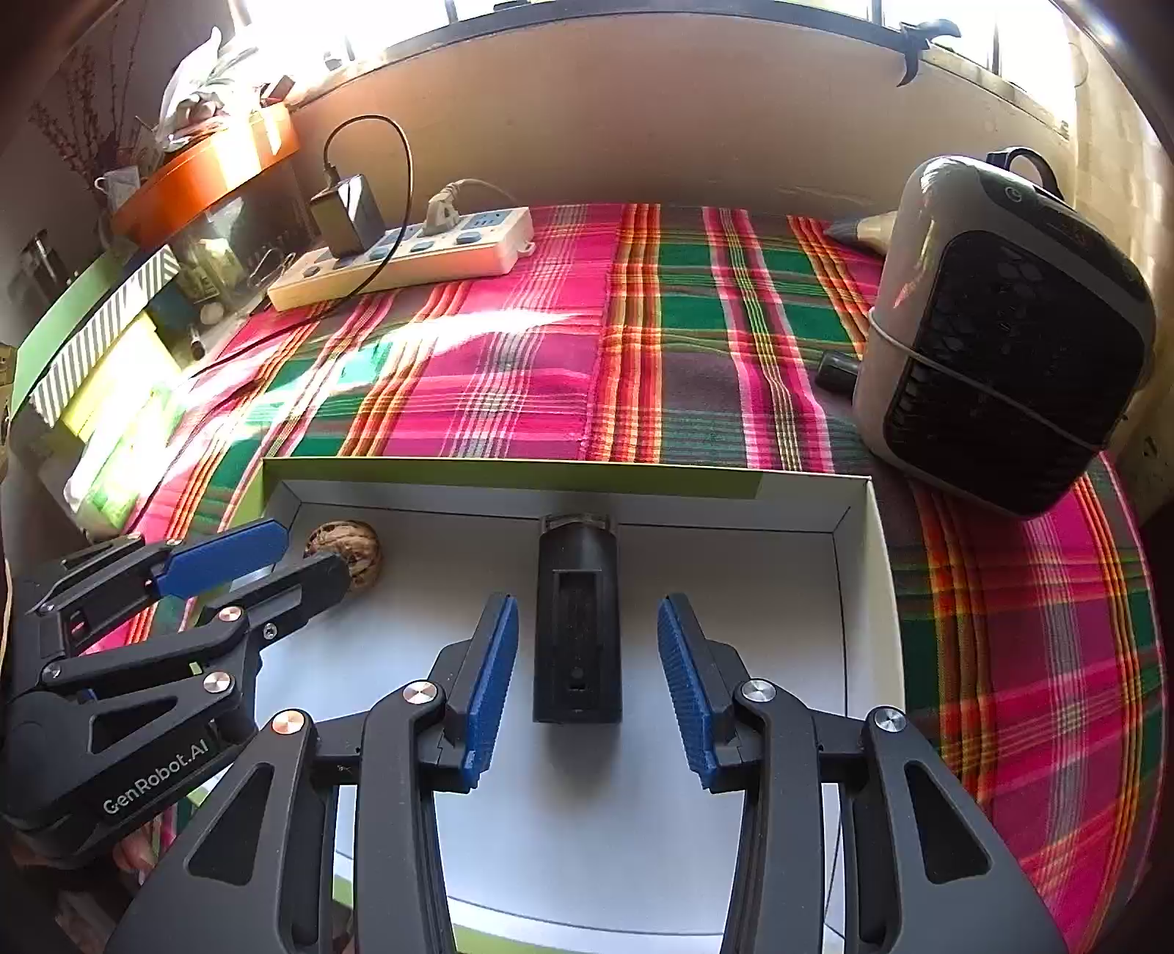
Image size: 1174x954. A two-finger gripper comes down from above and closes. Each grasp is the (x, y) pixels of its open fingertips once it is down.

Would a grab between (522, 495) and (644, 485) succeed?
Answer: No

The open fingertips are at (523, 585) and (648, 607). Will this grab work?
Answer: Yes

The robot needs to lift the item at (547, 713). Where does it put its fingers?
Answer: [[513, 627], [656, 622]]

